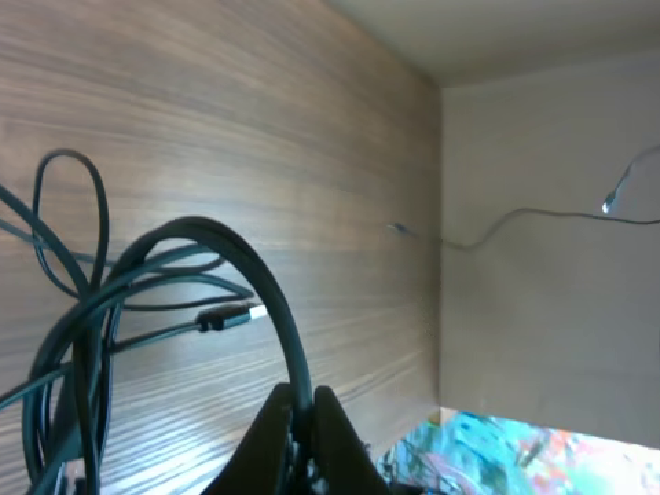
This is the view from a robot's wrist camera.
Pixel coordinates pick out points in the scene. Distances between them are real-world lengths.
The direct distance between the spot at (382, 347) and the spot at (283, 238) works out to 363 millimeters.
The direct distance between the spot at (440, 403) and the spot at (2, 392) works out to 992 millimeters.
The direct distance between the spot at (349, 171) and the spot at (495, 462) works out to 2125 millimeters.
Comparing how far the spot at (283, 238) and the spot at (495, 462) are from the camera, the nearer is the spot at (283, 238).
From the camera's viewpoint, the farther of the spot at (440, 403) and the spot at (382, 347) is the spot at (440, 403).
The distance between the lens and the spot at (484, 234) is 1055 millimeters.
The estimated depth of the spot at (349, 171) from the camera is 755 millimeters.
